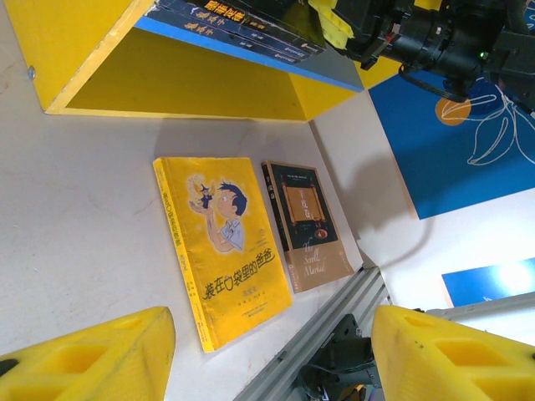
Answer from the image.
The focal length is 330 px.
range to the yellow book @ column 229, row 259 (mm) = 382
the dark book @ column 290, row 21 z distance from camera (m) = 0.30
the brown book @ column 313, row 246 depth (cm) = 54
